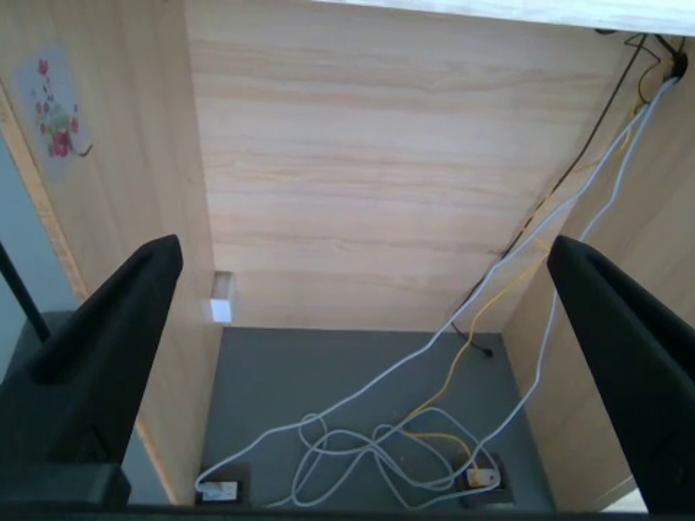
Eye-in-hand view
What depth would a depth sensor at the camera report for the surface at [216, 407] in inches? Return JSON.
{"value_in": 41.0}
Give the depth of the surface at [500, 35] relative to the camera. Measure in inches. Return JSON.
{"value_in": 29.2}
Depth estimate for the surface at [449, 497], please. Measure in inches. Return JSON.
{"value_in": 39.4}
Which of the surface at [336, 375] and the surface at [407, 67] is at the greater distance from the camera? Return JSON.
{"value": "surface at [336, 375]"}
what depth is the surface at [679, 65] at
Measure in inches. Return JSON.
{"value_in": 29.9}
